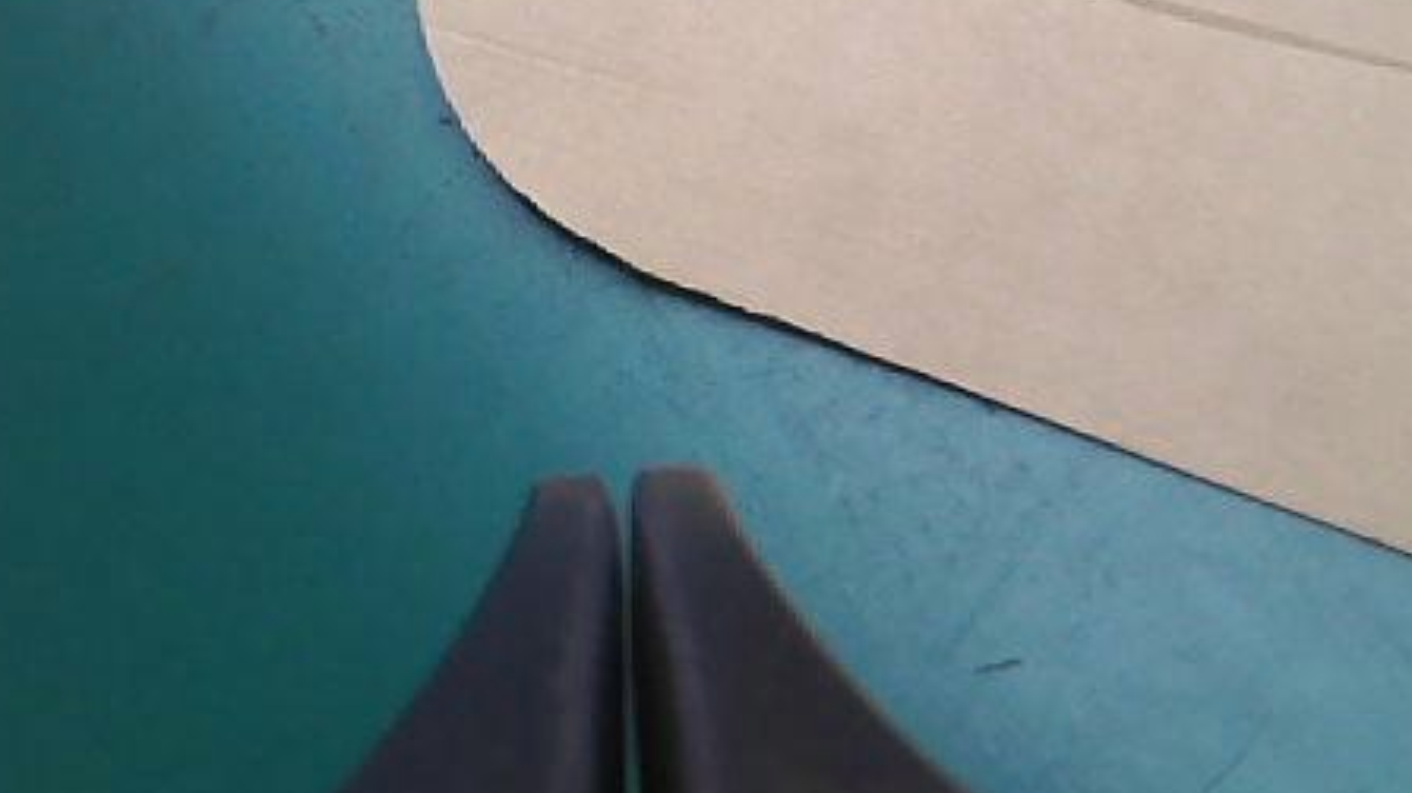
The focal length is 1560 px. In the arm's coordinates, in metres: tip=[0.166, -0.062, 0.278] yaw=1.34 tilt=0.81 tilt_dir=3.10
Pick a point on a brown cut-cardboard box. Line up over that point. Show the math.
Brown cut-cardboard box: pixel (1154, 86)
Spot straight below the gripper: (835, 769)
Gap right in the image ≈ 0.082 m
Gap up in the image ≈ 0.136 m
Image right, in the arm's axes = (cos(yaw), sin(yaw)) = (cos(1.34), sin(1.34)) = (0.229, 0.973)
Image up, in the arm's axes = (-sin(yaw), cos(yaw)) = (-0.973, 0.229)
Move = gap right * image right + gap up * image up = 0.082 * (0.229, 0.973) + 0.136 * (-0.973, 0.229) = (-0.114, 0.111) m
Goal = tip + move = (0.166, -0.062) + (-0.114, 0.111) = (0.052, 0.049) m
Length of the move = sqrt((-0.114)^2 + 0.111^2) = 0.159 m
Lined up before the move (within 0.02 m)? 0.159 >= 0.02, so no
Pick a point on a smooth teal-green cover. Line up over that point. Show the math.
Smooth teal-green cover: pixel (99, 368)
Spot straight below the gripper: (835, 769)
Gap right in the image ≈ -0.173 m
Gap up in the image ≈ 0.100 m
Image right, in the arm's axes = (cos(yaw), sin(yaw)) = (cos(1.34), sin(1.34)) = (0.229, 0.973)
Image up, in the arm's axes = (-sin(yaw), cos(yaw)) = (-0.973, 0.229)
Move = gap right * image right + gap up * image up = -0.173 * (0.229, 0.973) + 0.100 * (-0.973, 0.229) = (-0.137, -0.145) m
Goal = tip + move = (0.166, -0.062) + (-0.137, -0.145) = (0.029, -0.207) m
Length of the move = sqrt((-0.137)^2 + (-0.145)^2) = 0.199 m
Lined up before the move (within 0.02 m)? 0.199 >= 0.02, so no
